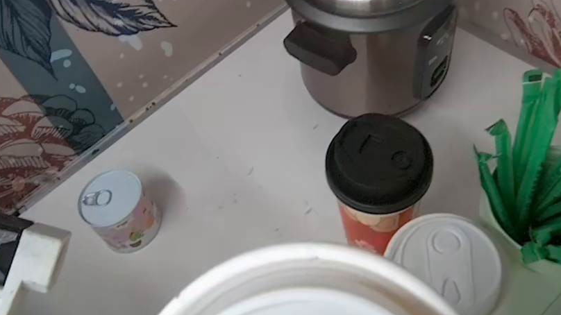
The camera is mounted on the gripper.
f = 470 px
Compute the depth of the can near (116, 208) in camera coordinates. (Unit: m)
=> That's 0.529 meters.
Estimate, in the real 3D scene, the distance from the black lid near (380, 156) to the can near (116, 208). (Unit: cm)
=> Straight line: 31.8 centimeters.
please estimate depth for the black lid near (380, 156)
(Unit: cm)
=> Maybe 37.4 centimeters.
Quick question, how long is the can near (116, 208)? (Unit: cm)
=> About 9.5 centimeters.
